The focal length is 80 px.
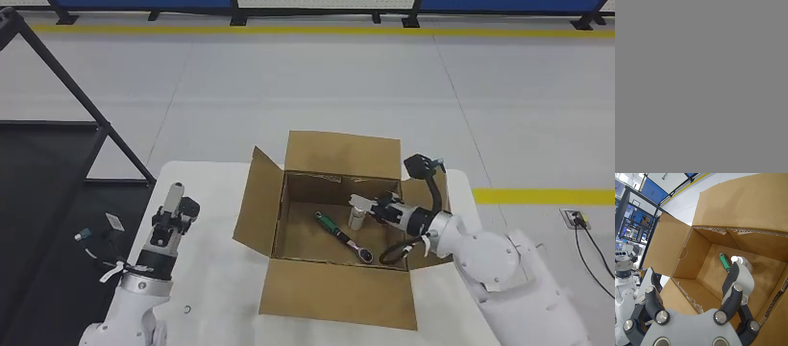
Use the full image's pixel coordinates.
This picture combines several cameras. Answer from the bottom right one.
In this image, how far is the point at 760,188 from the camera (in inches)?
6.20

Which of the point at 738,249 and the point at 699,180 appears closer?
the point at 738,249

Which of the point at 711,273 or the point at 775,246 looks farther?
the point at 711,273

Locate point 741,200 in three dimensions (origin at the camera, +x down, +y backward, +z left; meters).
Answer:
(-0.139, -0.184, -0.096)

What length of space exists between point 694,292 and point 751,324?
0.834ft

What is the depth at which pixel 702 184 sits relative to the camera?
6.147 feet

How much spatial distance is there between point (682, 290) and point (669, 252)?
155 millimetres

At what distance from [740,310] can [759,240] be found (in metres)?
0.179

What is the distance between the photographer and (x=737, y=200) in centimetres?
19.0

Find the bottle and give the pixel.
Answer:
(743, 262)

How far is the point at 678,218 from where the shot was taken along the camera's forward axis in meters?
2.219

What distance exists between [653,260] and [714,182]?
217.0cm

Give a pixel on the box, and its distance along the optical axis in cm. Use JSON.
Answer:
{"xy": [740, 205], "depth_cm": 18.6}

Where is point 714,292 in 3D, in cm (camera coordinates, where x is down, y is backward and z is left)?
(15.1, -35.5, -5.5)

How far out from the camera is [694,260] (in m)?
0.377

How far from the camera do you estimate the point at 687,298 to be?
0.806 feet

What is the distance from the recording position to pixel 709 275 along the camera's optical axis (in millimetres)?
388

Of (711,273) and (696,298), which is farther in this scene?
(711,273)

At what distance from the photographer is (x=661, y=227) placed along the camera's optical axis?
0.280m
